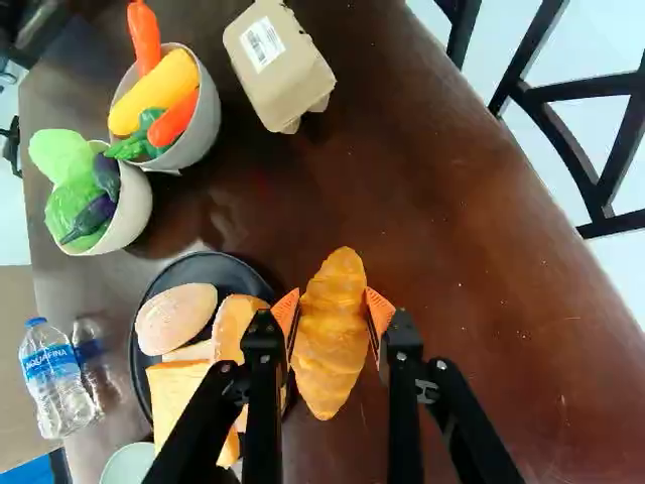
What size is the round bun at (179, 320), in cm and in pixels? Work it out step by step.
Real size ≈ 6.8 cm
Endpoints: (164, 291), (189, 340)
Size in the image = √((189 − 164)² + (340 − 291)²) = 55 px
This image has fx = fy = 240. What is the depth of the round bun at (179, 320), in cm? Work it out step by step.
Distance = focal length × real size ÷ size in the image = 240 × 6.8 ÷ 55 = 29.7 cm
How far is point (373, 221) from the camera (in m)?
0.27
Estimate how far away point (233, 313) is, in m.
0.25
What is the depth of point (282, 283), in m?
0.30
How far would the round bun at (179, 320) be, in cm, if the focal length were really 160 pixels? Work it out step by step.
Distance = focal length × real size ÷ size in the image = 160 × 6.8 ÷ 55 = 19.8 cm
